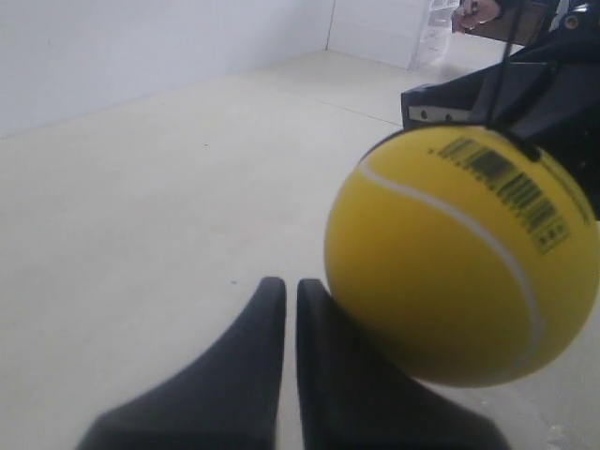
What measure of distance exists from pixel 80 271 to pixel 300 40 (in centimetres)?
79.7

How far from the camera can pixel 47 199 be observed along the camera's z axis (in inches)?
17.47

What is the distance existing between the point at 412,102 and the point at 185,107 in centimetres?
48.8

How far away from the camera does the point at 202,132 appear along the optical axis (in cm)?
62.1

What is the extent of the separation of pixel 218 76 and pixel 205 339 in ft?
1.975

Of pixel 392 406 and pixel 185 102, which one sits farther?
pixel 185 102

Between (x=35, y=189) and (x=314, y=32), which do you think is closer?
(x=35, y=189)

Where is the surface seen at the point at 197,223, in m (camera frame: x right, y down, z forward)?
(-0.096, 0.018, 0.438)

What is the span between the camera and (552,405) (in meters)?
0.309

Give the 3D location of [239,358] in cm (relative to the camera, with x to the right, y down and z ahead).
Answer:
(-1.0, 2.5, 7.6)

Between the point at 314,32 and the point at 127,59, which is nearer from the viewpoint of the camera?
the point at 127,59

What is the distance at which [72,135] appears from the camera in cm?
56.7

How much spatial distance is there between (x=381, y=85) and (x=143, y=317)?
720 mm

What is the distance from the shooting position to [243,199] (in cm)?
48.5

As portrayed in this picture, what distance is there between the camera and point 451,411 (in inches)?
2.39

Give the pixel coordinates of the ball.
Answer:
[459, 254]

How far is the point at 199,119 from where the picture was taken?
2.157ft

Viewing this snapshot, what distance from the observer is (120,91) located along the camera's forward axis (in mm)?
650
